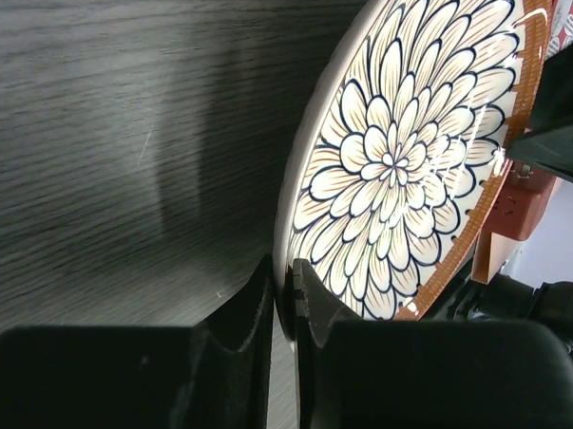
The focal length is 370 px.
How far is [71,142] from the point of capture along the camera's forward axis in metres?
0.09

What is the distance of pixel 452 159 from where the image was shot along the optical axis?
230 millimetres

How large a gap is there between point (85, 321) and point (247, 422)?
0.07 metres

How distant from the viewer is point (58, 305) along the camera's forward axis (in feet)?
0.35

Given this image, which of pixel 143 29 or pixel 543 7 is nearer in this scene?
pixel 143 29

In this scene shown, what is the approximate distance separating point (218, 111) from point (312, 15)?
0.05 meters

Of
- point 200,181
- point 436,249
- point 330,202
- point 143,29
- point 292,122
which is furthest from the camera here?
point 436,249

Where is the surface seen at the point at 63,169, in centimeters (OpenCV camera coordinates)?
(-5.6, -1.1, 9.5)

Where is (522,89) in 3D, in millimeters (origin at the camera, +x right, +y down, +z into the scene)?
(136, -72, 210)

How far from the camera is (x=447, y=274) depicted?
0.796 feet

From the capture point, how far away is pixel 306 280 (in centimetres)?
11.3

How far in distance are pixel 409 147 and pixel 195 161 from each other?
0.12m

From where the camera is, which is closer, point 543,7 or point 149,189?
point 149,189

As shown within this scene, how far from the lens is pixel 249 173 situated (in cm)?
14.1

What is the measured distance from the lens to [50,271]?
101mm

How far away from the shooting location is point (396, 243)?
228 mm

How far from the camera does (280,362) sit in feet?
0.68

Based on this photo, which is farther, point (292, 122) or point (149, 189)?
point (292, 122)

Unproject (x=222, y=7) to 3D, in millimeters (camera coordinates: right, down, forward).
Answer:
(-19, -62, 111)

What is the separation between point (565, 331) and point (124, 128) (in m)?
0.52

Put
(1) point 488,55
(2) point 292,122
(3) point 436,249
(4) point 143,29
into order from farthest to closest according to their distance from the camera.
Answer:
(3) point 436,249
(1) point 488,55
(2) point 292,122
(4) point 143,29

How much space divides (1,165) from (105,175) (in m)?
0.02

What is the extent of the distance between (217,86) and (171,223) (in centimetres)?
4.7
